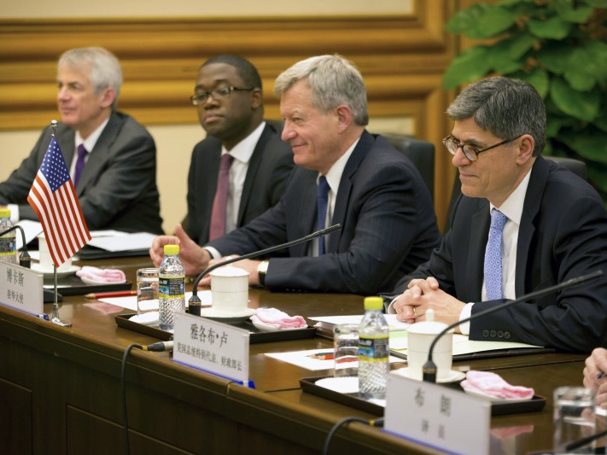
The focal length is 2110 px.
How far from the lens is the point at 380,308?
417 cm

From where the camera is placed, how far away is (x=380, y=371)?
160 inches

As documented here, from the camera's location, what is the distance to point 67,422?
5630 millimetres

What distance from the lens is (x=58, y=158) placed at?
20.9ft

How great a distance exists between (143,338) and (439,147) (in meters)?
8.22

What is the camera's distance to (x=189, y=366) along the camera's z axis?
4658mm

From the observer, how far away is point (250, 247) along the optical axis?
820 centimetres

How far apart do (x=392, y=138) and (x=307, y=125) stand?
102 centimetres

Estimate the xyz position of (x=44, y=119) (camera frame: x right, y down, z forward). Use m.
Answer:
(-1.42, -0.59, 11.57)

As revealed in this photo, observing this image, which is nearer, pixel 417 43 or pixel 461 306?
pixel 461 306

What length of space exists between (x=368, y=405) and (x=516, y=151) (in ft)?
5.94

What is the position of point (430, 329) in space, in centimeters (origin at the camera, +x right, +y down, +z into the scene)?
(25, 20, 410)

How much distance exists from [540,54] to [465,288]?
4956 mm

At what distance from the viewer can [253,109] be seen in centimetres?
918

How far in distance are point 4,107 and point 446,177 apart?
3.22 m

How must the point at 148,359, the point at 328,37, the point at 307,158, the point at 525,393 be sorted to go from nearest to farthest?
the point at 525,393, the point at 148,359, the point at 307,158, the point at 328,37

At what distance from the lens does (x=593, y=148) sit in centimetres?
1075

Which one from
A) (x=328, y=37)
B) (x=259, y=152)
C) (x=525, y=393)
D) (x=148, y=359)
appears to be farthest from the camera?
(x=328, y=37)

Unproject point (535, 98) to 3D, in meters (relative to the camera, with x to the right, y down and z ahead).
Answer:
(0.62, -0.35, 5.66)

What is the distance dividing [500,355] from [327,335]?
22.9 inches

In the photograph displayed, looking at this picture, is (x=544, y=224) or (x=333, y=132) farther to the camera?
(x=333, y=132)

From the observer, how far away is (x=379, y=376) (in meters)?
4.06

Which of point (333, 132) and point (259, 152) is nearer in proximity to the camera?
point (333, 132)
